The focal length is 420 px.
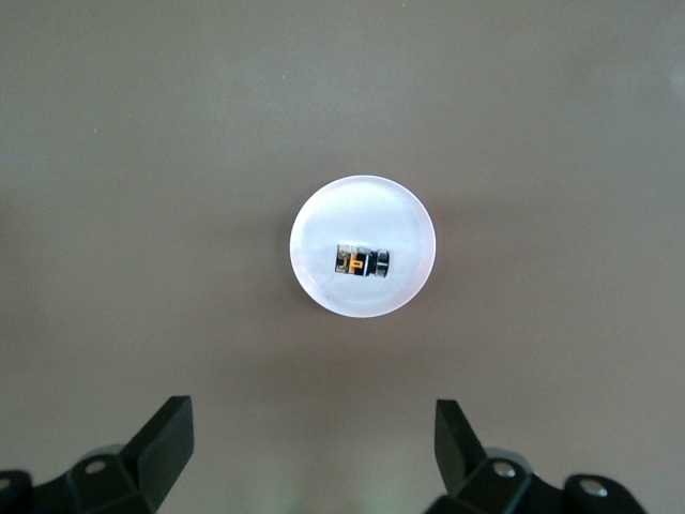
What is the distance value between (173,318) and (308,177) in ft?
0.877

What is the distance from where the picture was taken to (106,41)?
1.589 feet

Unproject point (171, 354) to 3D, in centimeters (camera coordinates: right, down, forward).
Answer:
(-24.3, 13.5, 57.7)

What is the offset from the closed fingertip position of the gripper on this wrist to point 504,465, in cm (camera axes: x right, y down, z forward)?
(5.2, -0.7, -5.8)

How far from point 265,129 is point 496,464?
0.474m

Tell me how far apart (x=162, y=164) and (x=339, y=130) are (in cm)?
22.7

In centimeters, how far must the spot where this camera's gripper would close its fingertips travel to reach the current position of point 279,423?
48.0

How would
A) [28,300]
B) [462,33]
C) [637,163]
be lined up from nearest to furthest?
1. [462,33]
2. [637,163]
3. [28,300]

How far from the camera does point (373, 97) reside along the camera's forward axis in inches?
19.69

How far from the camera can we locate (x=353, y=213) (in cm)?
52.7

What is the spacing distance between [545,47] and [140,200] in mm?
531

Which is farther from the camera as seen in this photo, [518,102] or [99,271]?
[99,271]

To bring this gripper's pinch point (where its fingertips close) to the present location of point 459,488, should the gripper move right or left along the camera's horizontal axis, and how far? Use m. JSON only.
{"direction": "right", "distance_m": 0.041}

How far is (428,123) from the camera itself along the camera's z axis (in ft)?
1.664

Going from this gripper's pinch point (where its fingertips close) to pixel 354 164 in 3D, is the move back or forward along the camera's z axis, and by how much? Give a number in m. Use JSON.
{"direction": "forward", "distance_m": 0.355}

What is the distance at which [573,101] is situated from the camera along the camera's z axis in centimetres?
50.1

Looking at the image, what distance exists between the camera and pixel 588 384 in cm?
58.6

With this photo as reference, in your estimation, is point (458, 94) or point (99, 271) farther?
point (99, 271)

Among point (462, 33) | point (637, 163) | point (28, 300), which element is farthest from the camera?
point (28, 300)

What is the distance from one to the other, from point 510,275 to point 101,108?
1.837 ft

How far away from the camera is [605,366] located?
578 millimetres

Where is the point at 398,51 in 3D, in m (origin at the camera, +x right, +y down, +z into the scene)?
(0.063, -0.245, 0.488)

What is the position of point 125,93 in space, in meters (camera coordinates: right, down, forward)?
(-0.266, -0.200, 0.498)

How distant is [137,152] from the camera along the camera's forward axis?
0.514 metres

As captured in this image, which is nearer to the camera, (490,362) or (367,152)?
(367,152)

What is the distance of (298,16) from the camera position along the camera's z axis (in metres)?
0.479

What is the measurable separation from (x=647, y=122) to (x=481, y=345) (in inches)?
13.74
